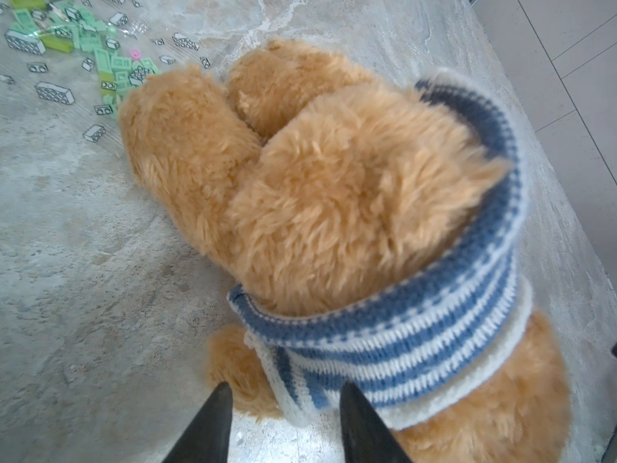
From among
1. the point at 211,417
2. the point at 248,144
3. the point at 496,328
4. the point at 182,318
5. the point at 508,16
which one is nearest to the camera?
the point at 211,417

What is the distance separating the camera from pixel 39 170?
131 mm

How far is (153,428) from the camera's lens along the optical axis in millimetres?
120

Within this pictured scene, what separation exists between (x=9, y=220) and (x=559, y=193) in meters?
0.689

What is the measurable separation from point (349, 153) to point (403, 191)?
20mm

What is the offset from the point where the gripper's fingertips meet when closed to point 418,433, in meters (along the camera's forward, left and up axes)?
(0.024, -0.058, -0.027)

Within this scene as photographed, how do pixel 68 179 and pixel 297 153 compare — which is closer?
pixel 297 153

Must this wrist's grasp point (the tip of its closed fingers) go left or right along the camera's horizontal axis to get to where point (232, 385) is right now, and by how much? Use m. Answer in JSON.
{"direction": "left", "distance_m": 0.031}

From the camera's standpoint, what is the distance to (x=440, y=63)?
1.383ft

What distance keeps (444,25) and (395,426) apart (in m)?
0.571

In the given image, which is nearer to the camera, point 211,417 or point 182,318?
point 211,417

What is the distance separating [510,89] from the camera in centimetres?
53.1

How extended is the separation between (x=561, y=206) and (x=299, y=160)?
572 mm

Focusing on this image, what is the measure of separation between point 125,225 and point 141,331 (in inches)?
2.29

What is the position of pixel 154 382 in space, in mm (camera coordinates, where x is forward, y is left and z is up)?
(126, 82, -75)

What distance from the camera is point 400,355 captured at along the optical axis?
88mm

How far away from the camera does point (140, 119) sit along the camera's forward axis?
122 mm

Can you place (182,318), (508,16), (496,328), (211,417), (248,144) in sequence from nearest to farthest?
(211,417)
(496,328)
(248,144)
(182,318)
(508,16)

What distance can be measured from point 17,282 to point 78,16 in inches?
6.37

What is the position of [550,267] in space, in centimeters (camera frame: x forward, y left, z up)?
(38.8, -33.3, -4.8)

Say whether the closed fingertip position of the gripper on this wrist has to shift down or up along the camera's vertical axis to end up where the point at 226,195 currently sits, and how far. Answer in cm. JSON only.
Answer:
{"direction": "up", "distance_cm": 7.0}

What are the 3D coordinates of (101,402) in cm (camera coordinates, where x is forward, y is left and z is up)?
(11.4, 10.1, -7.8)

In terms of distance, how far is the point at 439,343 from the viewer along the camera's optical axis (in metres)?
0.089

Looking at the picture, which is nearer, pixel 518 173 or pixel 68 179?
pixel 518 173

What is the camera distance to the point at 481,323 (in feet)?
0.306

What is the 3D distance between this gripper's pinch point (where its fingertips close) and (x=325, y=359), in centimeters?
2.0

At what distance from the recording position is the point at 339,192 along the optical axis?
0.277 ft
